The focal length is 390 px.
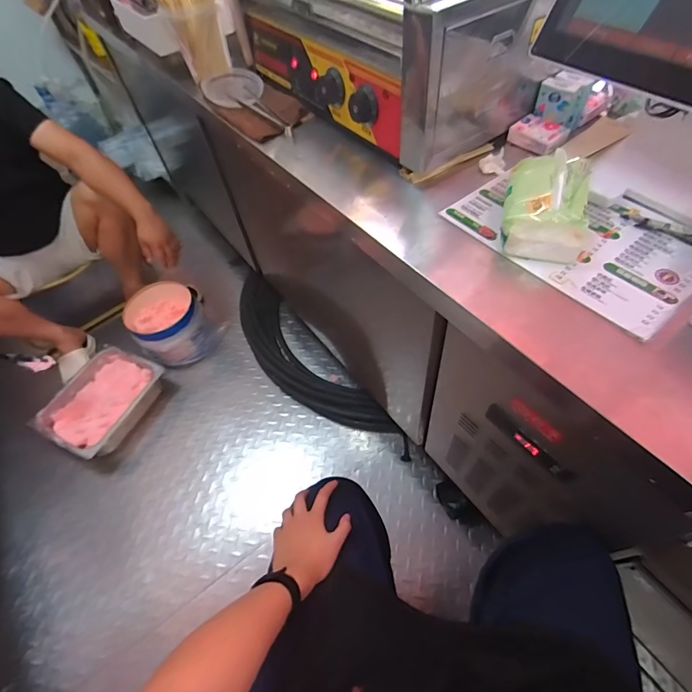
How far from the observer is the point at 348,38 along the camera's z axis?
561 millimetres

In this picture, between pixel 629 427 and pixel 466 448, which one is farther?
pixel 466 448

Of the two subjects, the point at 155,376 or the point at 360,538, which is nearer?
the point at 360,538

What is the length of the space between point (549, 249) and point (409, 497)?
0.818 m

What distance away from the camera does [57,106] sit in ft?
5.772

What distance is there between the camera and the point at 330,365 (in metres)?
1.344

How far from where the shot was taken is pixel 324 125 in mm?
719

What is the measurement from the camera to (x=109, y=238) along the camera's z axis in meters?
1.272

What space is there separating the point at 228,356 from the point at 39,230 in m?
0.700

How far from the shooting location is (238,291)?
1.578 meters

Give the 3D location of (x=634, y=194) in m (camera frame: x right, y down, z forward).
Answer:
(0.405, -0.212, 0.534)

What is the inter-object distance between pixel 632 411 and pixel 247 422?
3.542 ft

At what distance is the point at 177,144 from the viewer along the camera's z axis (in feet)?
5.500

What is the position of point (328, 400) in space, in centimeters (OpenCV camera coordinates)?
(-5.2, 16.6, 120.3)

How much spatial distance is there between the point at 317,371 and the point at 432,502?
0.542 m

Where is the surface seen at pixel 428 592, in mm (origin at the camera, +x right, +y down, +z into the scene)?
(200, 594, 956)

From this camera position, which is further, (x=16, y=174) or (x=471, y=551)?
(x=16, y=174)

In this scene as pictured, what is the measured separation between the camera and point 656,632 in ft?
2.366

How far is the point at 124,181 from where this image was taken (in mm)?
1149

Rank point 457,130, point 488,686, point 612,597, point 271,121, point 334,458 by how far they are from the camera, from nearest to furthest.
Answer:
point 488,686 < point 612,597 < point 457,130 < point 271,121 < point 334,458

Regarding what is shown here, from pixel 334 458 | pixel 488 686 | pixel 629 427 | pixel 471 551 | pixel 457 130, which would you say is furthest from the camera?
pixel 334 458

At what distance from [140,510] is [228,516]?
266 mm

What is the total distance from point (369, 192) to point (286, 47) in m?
0.303
